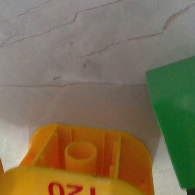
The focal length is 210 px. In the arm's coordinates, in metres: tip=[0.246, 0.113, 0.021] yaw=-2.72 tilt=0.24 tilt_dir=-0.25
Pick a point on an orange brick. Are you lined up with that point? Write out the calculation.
Orange brick: pixel (91, 168)
Going straight down, the gripper lands at: (92, 165)
Error right in the image ≈ 0.002 m
Error up in the image ≈ 0.004 m
Image right, in the arm's axes = (cos(yaw), sin(yaw)) = (cos(-2.72), sin(-2.72)) = (-0.912, -0.409)
Image up, in the arm's axes = (-sin(yaw), cos(yaw)) = (0.409, -0.912)
Move = error right × image right + error up × image up = 0.002 × (-0.912, -0.409) + 0.004 × (0.409, -0.912) = (0.000, -0.004) m
New position = tip + move = (0.246, 0.113) + (0.000, -0.004) = (0.246, 0.109) m
Length of the move = √(0.000² + (-0.004)²) = 0.004 m
Lined up (within 0.02 m)? 0.004 < 0.02, so yes
